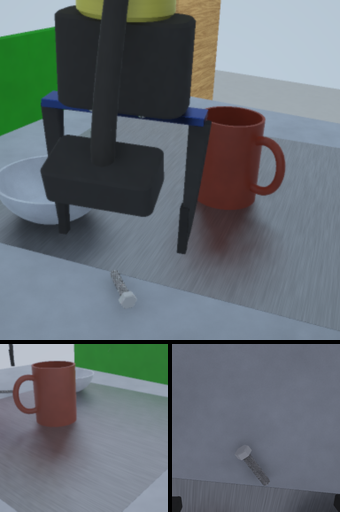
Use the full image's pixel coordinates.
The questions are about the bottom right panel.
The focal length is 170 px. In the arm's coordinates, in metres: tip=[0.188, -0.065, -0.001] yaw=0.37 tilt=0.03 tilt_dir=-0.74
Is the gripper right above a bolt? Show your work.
Bolt: at (252, 463)
Where the gripper would land: (251, 458)
Gap right in the picture ≈ 0.000 m
Gap up in the picture ≈ -0.004 m
Picture right, in the arm's axes = (cos(yaw), sin(yaw)) = (cos(0.37), sin(0.37)) = (0.932, 0.362)
Picture up, in the arm's axes = (-sin(yaw), cos(yaw)) = (-0.362, 0.932)
Move = gap right × picture right + gap up × picture up = 0.000 × (0.932, 0.362) + (-0.004) × (-0.362, 0.932) = (0.001, -0.004) m
Goal = tip + move = (0.188, -0.065) + (0.001, -0.004) = (0.189, -0.069) m
Length of the move = √(0.001² + (-0.004)²) = 0.004 m
Lined up (within 0.02 m)? 0.004 < 0.02, so yes
